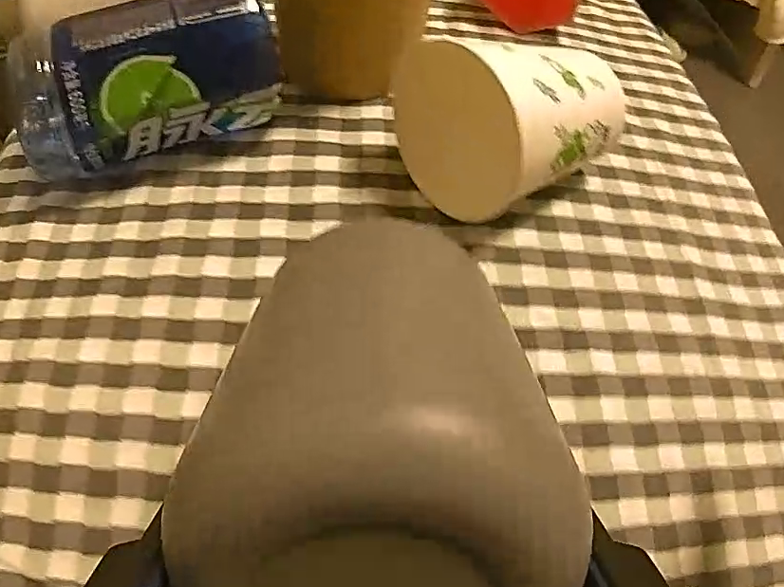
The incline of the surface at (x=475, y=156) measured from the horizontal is 81 deg.
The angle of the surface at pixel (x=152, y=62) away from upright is 33 deg.
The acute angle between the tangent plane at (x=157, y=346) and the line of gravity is 90 deg.
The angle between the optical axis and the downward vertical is 35 deg.
